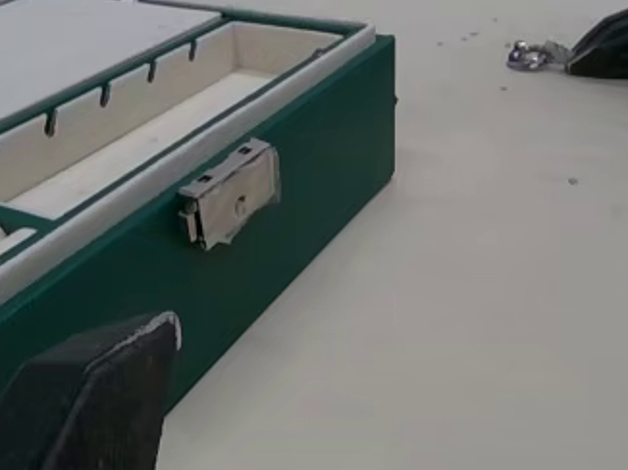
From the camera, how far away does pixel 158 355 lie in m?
0.093

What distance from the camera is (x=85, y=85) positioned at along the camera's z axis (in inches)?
9.49

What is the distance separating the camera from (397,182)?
0.299m

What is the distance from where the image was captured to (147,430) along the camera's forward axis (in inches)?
3.50

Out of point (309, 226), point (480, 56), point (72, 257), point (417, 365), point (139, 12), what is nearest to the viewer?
point (72, 257)

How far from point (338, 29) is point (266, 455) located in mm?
161

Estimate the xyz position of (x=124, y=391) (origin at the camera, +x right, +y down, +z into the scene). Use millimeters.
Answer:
(-20, 17, 81)

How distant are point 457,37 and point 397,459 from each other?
1.060ft

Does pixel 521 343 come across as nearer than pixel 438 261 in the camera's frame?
Yes

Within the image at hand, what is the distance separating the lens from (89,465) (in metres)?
0.071

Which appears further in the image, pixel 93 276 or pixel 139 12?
pixel 139 12

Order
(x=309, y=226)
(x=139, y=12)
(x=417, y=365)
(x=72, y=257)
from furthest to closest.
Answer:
(x=139, y=12) > (x=309, y=226) > (x=417, y=365) > (x=72, y=257)

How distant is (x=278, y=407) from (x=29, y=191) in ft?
0.298

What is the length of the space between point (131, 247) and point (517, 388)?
104 millimetres

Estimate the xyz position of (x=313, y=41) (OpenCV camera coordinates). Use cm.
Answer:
(0.0, -7.1, 28.3)

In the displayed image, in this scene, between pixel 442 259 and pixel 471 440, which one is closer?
pixel 471 440

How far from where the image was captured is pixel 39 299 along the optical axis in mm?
153

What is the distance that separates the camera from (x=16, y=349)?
15.0cm

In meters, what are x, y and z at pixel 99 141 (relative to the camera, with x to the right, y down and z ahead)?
(-0.066, -0.029, 0.241)

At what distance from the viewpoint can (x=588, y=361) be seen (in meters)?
0.203

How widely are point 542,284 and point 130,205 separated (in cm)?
13.1

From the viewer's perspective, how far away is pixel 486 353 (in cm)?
20.9

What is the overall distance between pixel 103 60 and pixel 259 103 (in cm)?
7.1
